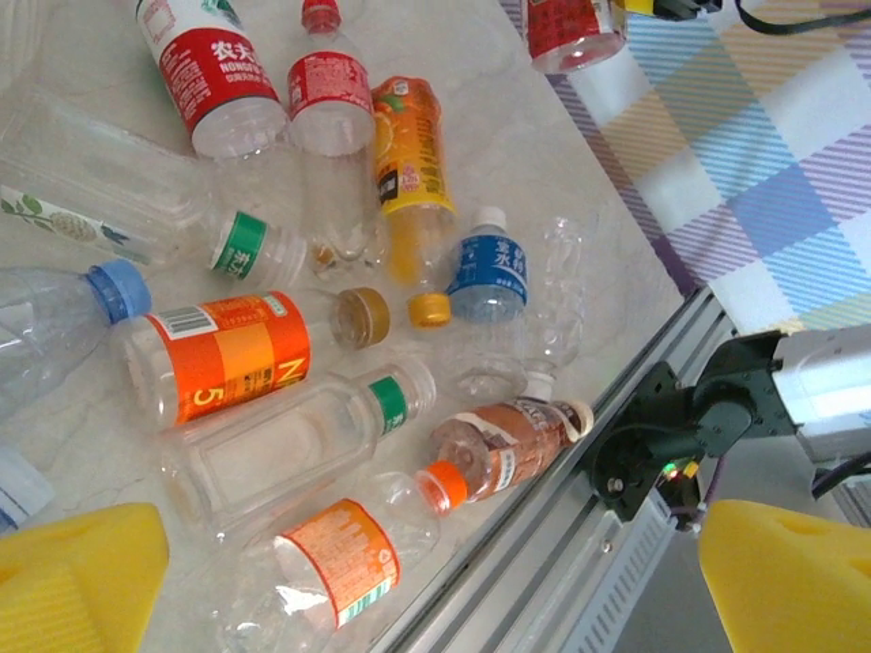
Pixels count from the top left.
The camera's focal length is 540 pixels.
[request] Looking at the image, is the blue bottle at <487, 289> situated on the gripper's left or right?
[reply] Right, judging by the image.
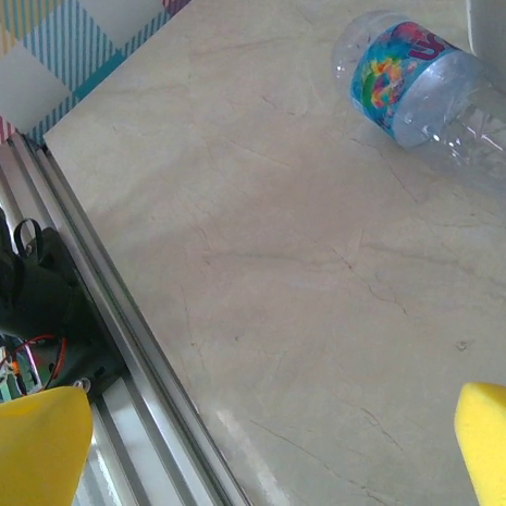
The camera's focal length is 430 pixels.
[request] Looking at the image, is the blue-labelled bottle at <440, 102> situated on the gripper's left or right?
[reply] Right, judging by the image.
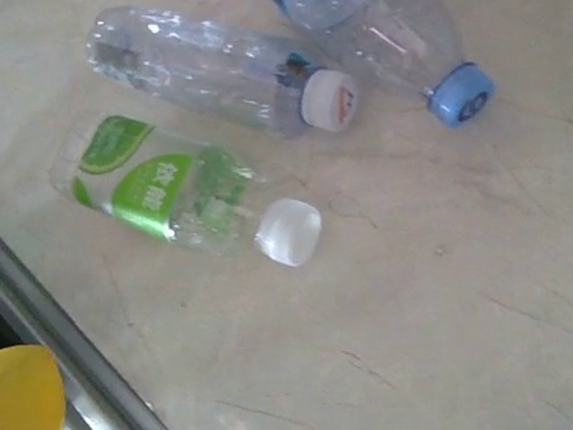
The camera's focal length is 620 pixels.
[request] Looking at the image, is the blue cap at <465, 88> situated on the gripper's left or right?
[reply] Right, judging by the image.
